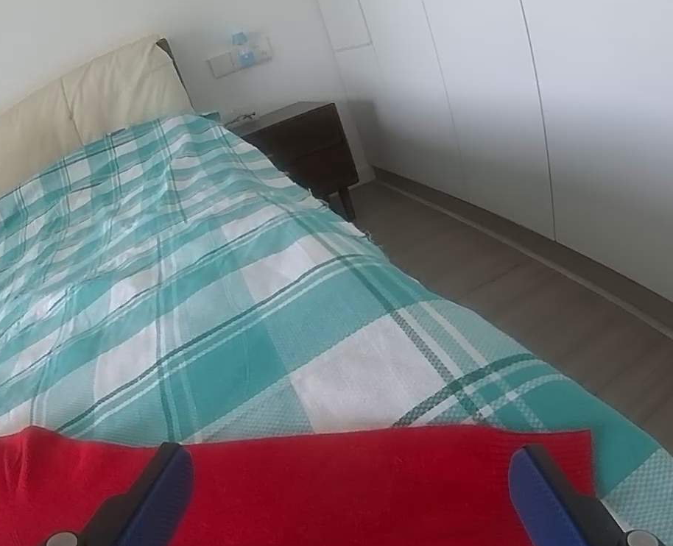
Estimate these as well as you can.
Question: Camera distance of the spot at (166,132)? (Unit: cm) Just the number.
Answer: 137

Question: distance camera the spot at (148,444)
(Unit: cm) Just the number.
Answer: 29

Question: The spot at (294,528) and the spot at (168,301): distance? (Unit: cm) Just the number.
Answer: 31

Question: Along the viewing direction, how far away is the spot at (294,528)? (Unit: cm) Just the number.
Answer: 20

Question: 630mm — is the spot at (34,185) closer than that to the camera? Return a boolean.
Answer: false

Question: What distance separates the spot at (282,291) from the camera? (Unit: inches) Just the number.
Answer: 15

